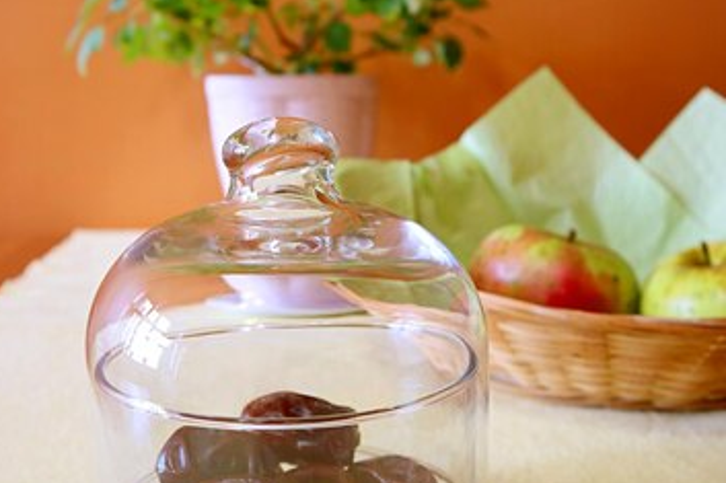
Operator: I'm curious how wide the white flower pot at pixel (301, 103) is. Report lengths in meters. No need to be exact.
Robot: 0.09 meters.
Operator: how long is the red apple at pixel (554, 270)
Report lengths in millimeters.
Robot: 71 millimeters.
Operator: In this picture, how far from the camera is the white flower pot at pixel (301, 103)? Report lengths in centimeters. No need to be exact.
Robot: 64 centimeters.
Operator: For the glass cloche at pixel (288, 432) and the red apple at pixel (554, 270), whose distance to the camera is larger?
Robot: The red apple.
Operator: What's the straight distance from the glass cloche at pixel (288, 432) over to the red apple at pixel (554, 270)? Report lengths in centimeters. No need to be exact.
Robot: 21 centimeters.
